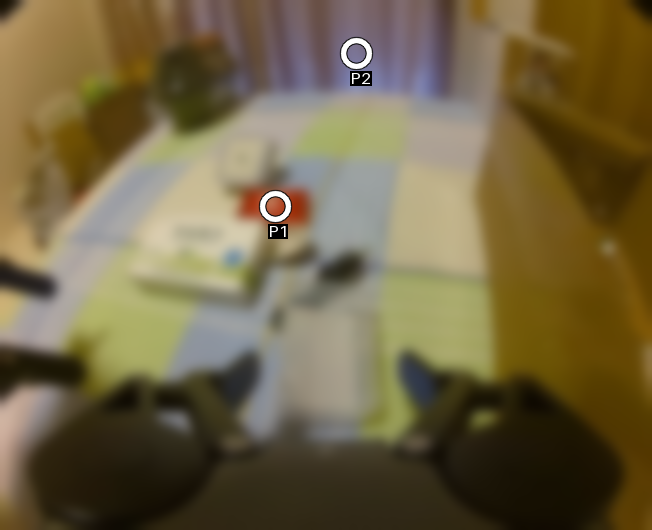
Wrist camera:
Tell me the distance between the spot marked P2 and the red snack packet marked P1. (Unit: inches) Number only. 50.1
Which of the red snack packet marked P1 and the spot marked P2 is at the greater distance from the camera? spot marked P2
